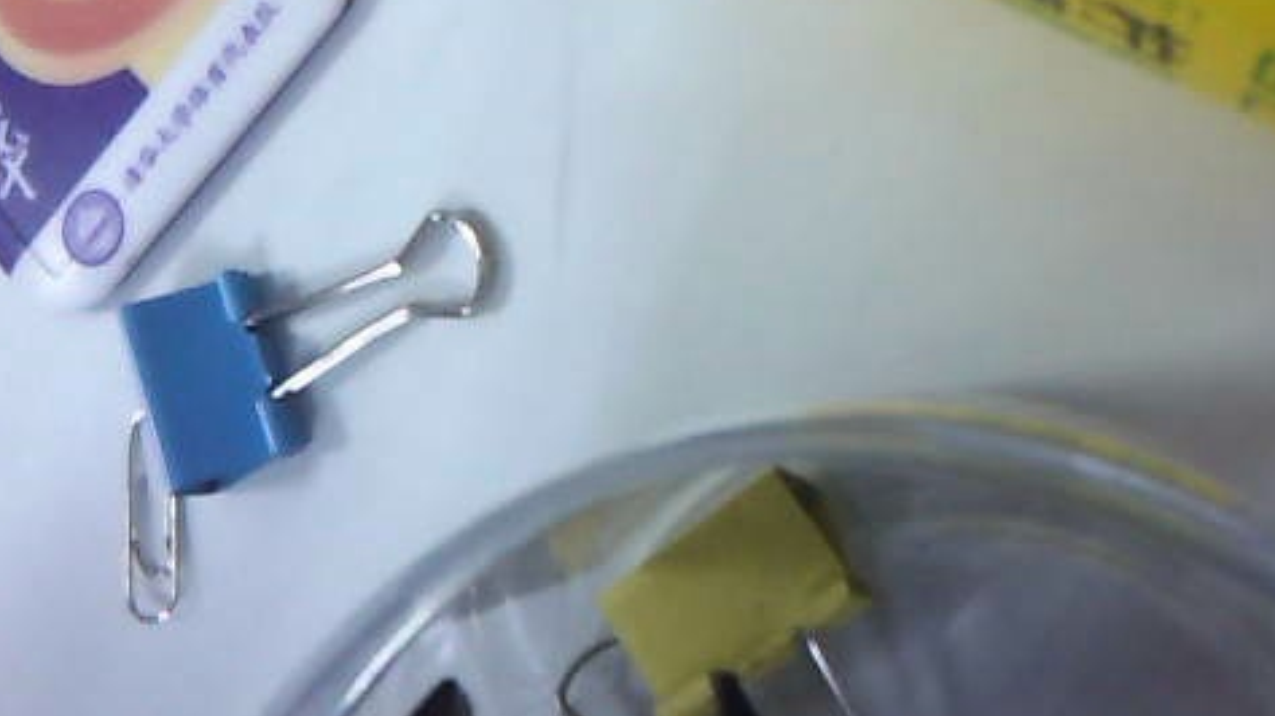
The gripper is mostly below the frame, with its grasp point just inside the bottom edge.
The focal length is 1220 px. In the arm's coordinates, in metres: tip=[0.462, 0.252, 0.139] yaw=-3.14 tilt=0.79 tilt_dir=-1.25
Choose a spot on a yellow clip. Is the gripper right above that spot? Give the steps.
Yellow clip: pixel (727, 593)
Spot straight below the gripper: (729, 635)
Gap right in the image ≈ 0.000 m
Gap up in the image ≈ 0.004 m
Image right, in the arm's axes = (cos(yaw), sin(yaw)) = (cos(-3.14), sin(-3.14)) = (-1.000, -0.002)
Image up, in the arm's axes = (-sin(yaw), cos(yaw)) = (0.002, -1.000)
Move = gap right × image right + gap up × image up = 0.000 × (-1.000, -0.002) + 0.004 × (0.002, -1.000) = (0.000, -0.004) m
New position = tip + move = (0.462, 0.252) + (0.000, -0.004) = (0.462, 0.248) m
Distance to move = √(0.000² + (-0.004)²) = 0.004 m
Lined up (within 0.02 m)? 0.004 < 0.02, so yes
